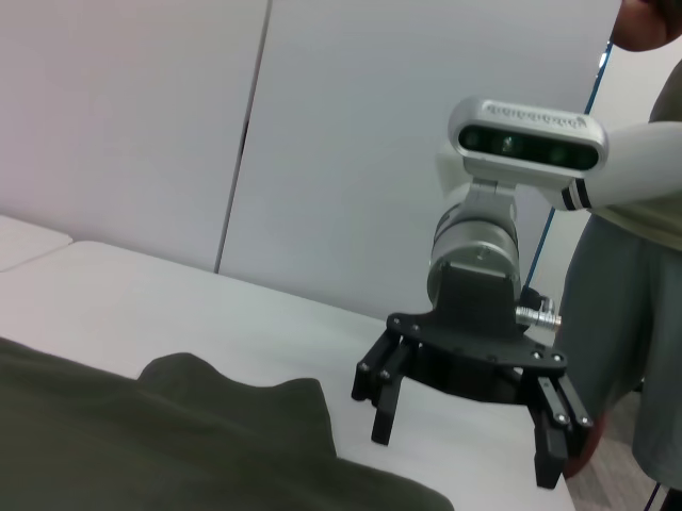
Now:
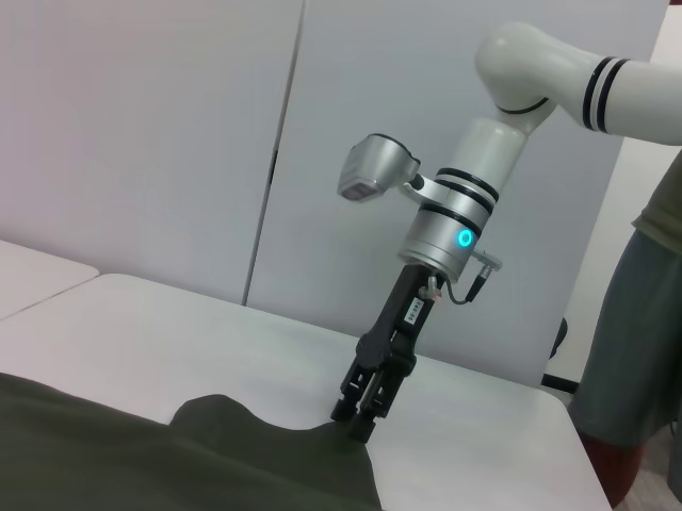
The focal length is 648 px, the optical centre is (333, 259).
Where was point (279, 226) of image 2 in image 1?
[250, 195]
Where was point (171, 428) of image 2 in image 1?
[138, 382]
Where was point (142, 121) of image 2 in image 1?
[114, 91]
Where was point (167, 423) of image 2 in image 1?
[135, 378]
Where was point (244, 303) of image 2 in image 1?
[216, 271]
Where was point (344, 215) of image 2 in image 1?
[314, 185]
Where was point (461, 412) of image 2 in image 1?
hidden
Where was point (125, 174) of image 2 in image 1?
[98, 142]
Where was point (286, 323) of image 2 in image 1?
[256, 290]
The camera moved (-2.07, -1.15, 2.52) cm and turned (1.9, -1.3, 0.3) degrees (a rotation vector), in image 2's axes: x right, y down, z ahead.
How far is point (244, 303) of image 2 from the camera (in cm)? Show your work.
Match in image 1: (216, 271)
Lens distortion: small
Without the rotation = (216, 271) rotated by (-1.9, 1.3, -0.3) degrees = (231, 293)
Disparity in x = 231 - 244 = -13 px
Pixels from centre = 231 - 333 = -102 px
Depth = (focal length * move right - pixels from centre * move ahead) / disparity = (648 * (-2.07) - (-102) * 2.52) / (-13) = (-1341.36 - (-257.04)) / (-13) = -1084.32 / (-13) = 83.4 cm
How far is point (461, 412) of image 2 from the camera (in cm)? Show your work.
Match in image 1: hidden, so can't triangulate
Depth by eye ~ 66.7 cm
